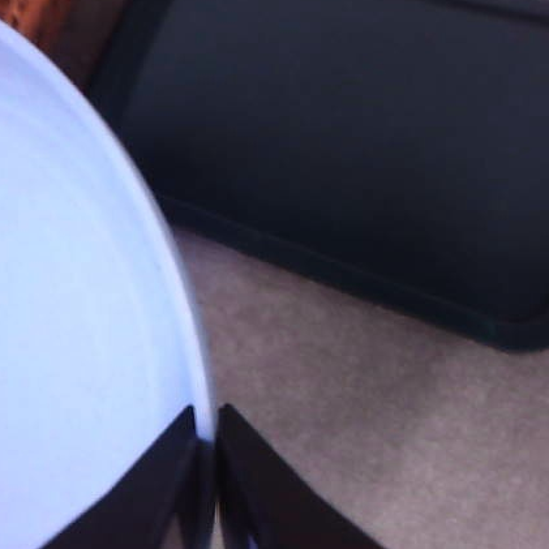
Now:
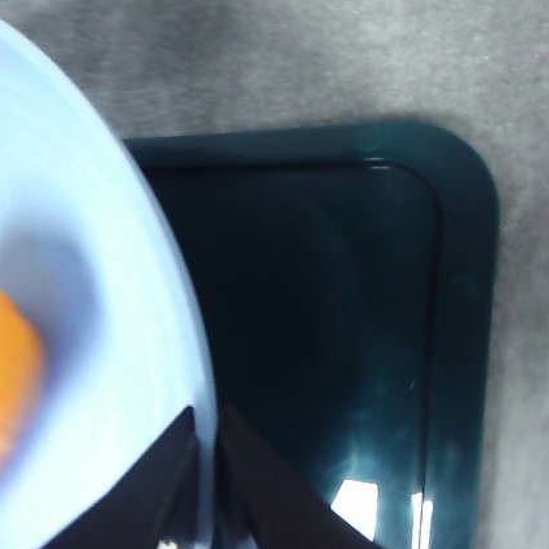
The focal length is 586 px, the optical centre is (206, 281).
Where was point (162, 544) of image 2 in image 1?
on the gripper
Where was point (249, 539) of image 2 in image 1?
on the gripper
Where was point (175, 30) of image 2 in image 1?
out of view
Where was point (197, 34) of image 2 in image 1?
out of view
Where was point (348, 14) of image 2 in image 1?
out of view
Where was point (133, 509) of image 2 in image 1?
on the gripper
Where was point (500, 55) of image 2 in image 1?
out of view
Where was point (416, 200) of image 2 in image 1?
out of view
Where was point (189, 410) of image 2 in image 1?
on the gripper
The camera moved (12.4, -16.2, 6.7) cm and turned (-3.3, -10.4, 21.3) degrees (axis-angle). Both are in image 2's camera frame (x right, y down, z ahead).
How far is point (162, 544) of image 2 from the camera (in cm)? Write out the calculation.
In image 1: it moves with the camera, so can't triangulate
Depth ≈ 7.6 cm
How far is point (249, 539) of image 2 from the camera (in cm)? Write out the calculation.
In image 1: it moves with the camera, so can't triangulate
Depth ≈ 8.1 cm
